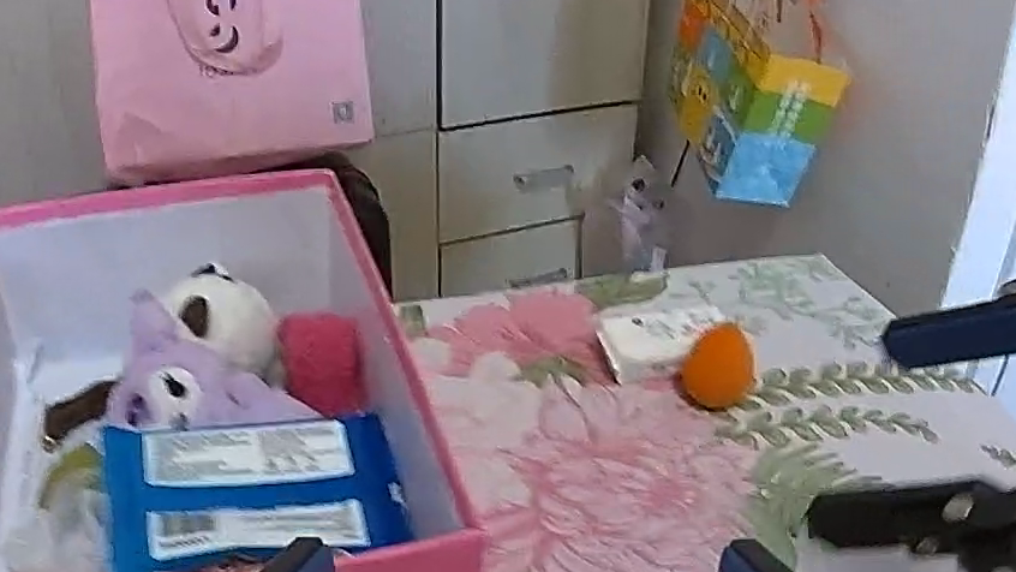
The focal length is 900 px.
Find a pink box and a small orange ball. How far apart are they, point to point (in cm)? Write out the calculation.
Pink box: pixel (42, 285), depth ~ 45.6 cm
Small orange ball: pixel (717, 371), depth ~ 48.8 cm
Offset across the image ~ 38.2 cm
Depth offset = 48.8 - 45.6 = 3.2 cm
Distance = sqrt(offset across the image**2 + depth offset**2) = sqrt(38.2**2 + 3.2**2) = 38.3 cm
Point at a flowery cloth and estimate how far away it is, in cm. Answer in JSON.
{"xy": [610, 496], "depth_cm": 44.3}
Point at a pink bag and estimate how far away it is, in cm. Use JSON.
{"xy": [229, 57], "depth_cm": 93.9}
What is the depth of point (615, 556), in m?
0.408
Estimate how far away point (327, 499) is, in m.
0.374
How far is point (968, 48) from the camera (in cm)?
78.1
